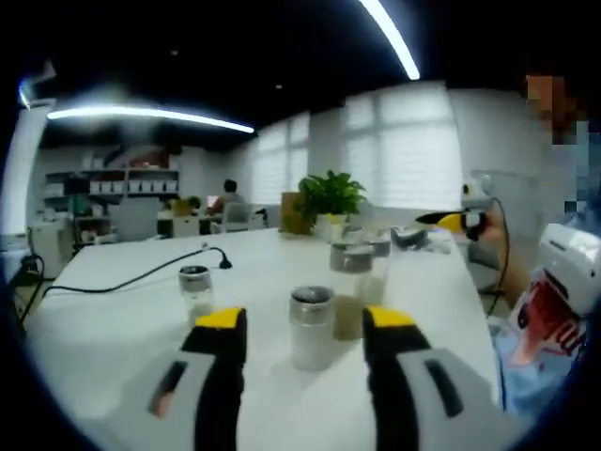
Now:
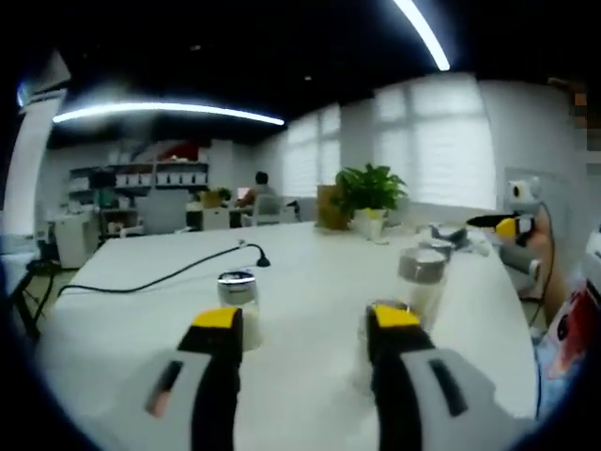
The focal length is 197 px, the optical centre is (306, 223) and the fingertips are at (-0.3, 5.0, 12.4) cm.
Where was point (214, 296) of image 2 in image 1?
[178, 288]
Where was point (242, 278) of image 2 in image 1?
[199, 272]
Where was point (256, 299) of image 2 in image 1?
[211, 289]
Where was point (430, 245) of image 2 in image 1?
[368, 242]
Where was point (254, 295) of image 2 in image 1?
[209, 285]
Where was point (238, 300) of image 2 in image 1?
[194, 287]
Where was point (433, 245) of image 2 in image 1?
[370, 242]
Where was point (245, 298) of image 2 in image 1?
[200, 286]
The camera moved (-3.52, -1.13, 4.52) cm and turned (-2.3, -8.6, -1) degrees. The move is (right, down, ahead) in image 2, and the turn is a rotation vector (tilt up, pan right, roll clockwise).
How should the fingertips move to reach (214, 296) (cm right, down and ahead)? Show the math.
In image 1: (178, 288)
Lens distortion: too large to triangulate
Depth ≈ 31.6 cm
Right of the camera ≈ -16.9 cm
Down from the camera ≈ 13.4 cm
Offset = (right, down, depth) − fingertips = (-16.9, 13.4, 31.6) − (-0.3, 5.0, 12.4) = (-16.6, 8.4, 19.2) cm
If I closed now, would that point be between the fingertips? no
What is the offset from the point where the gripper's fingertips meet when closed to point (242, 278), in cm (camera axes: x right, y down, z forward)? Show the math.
In image 1: (199, 272)
Lens distortion: too large to triangulate
Depth ≈ 20.5 cm
Right of the camera ≈ -7.1 cm
Down from the camera ≈ 6.1 cm
Offset = (right, down, depth) − fingertips = (-7.1, 6.1, 20.5) − (-0.3, 5.0, 12.4) = (-6.8, 1.1, 8.1) cm
If I closed now, would that point be between the fingertips? no
